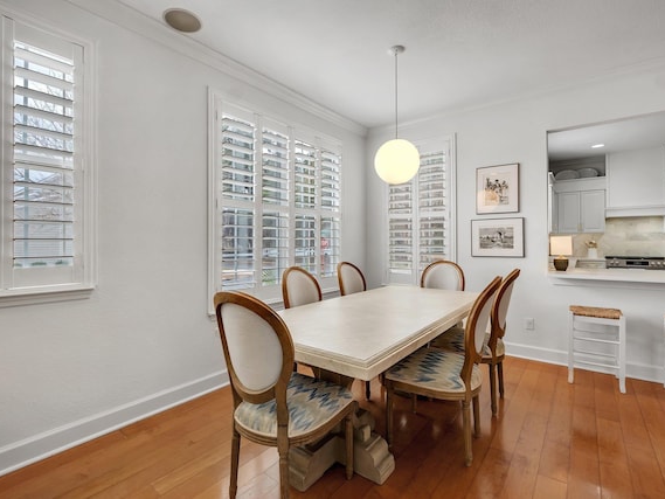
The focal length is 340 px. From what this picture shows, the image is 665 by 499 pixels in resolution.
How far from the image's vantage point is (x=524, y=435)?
211 centimetres

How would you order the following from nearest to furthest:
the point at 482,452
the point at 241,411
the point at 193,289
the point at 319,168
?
the point at 241,411
the point at 482,452
the point at 193,289
the point at 319,168

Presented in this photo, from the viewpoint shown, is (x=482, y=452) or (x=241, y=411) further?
(x=482, y=452)

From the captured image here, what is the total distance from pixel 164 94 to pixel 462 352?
107 inches

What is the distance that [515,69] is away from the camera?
2.98m

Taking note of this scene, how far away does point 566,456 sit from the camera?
6.25 feet

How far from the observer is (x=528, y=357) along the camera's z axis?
3502 mm

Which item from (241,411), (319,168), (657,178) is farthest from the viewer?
(657,178)

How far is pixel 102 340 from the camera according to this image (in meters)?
2.08

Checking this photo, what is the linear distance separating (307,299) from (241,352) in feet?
4.21

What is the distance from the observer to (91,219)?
2008mm

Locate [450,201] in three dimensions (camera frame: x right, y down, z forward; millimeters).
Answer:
(1330, -541, 3912)

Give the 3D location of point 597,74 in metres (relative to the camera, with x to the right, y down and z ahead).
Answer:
(2.32, -1.54, 3.07)

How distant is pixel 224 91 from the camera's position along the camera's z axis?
9.18 ft

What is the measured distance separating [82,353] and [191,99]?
1883 mm

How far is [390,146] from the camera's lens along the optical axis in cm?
257

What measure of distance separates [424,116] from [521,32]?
1.61m

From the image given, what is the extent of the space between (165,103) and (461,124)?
301 centimetres

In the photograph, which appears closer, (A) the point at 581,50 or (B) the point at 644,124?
(A) the point at 581,50

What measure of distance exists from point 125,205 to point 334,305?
4.99 ft

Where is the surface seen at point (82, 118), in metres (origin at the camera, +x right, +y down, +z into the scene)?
(-1.47, -0.77, 1.97)

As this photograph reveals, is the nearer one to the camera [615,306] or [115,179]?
[115,179]

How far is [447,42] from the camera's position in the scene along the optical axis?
2.55 metres
